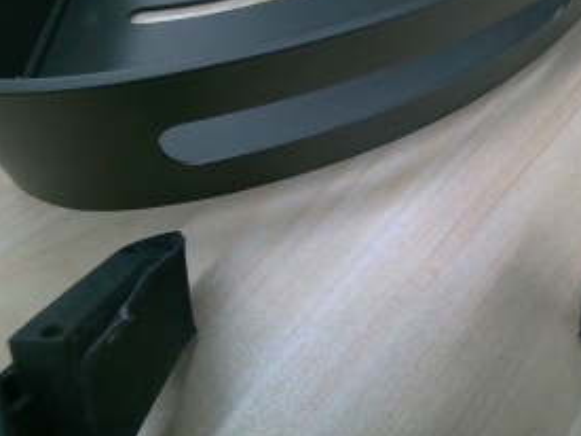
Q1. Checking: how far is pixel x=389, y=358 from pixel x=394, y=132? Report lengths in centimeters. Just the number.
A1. 5.9

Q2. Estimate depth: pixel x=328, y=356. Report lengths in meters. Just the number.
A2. 0.099

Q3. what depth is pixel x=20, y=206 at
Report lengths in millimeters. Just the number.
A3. 126

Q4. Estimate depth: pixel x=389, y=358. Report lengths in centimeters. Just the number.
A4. 9.7

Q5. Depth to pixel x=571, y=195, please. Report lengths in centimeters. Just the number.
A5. 11.0

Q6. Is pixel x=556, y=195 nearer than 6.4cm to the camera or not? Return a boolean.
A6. false

